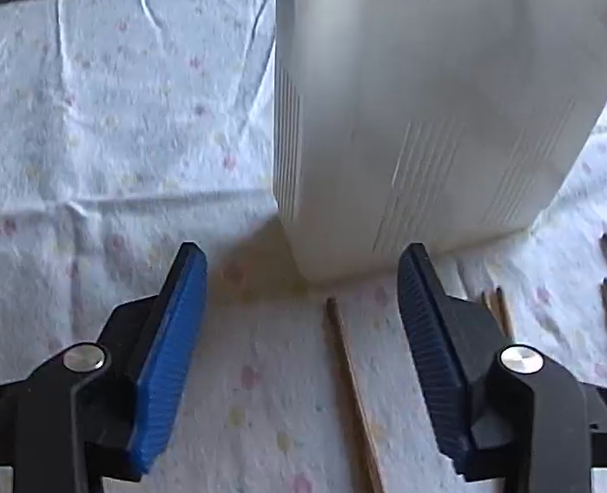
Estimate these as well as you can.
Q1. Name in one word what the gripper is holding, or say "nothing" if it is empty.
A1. Nothing

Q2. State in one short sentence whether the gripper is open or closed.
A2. The gripper is open.

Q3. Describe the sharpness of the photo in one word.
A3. Soft

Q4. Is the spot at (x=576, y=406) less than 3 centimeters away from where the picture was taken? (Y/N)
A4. N

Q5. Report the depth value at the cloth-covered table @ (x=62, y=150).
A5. 27.6 centimeters

